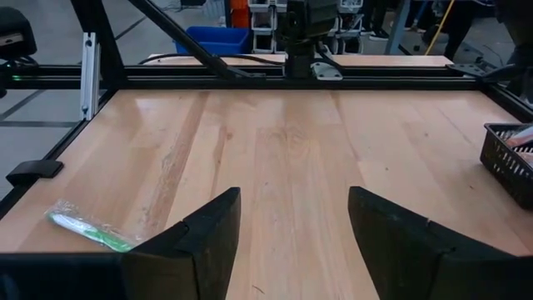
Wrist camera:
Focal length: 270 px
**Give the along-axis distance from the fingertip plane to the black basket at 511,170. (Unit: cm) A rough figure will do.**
19cm

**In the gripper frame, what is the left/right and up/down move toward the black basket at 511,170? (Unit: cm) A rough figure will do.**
28cm to the right and 8cm down

